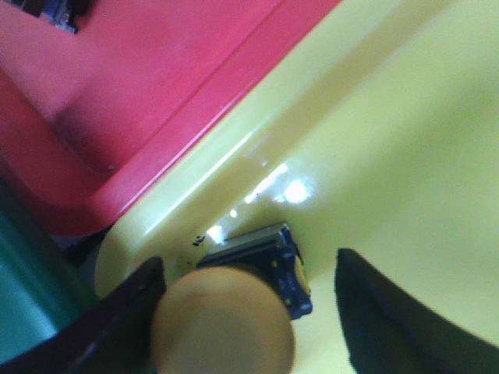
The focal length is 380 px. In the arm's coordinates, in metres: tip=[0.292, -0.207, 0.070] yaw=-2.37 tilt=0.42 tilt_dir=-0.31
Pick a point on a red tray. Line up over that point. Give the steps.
Red tray: pixel (104, 104)
Where the gripper would land: (257, 283)
Offset right in the picture ≈ -0.082 m
Offset up in the picture ≈ 0.069 m
Picture right, in the arm's axes = (cos(yaw), sin(yaw)) = (cos(-2.37), sin(-2.37)) = (-0.717, -0.697)
Picture up, in the arm's axes = (-sin(yaw), cos(yaw)) = (0.697, -0.717)
Move = offset right × picture right + offset up × picture up = -0.082 × (-0.717, -0.697) + 0.069 × (0.697, -0.717) = (0.107, 0.008) m
New position = tip + move = (0.292, -0.207) + (0.107, 0.008) = (0.399, -0.199) m
Length of the move = √(0.107² + 0.008²) = 0.107 m
Already lined up (within 0.02 m)? 0.107 ≥ 0.02, so no
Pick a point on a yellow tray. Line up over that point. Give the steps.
Yellow tray: pixel (362, 144)
Where the gripper would land: (257, 283)
Offset right in the picture ≈ 0.035 m
Offset up in the picture ≈ 0.045 m
Picture right, in the arm's axes = (cos(yaw), sin(yaw)) = (cos(-2.37), sin(-2.37)) = (-0.717, -0.697)
Picture up, in the arm's axes = (-sin(yaw), cos(yaw)) = (0.697, -0.717)
Move = offset right × picture right + offset up × picture up = 0.035 × (-0.717, -0.697) + 0.045 × (0.697, -0.717) = (0.006, -0.057) m
New position = tip + move = (0.292, -0.207) + (0.006, -0.057) = (0.298, -0.264) m
Length of the move = √(0.006² + (-0.057)²) = 0.057 m
Already lined up (within 0.02 m)? 0.057 ≥ 0.02, so no
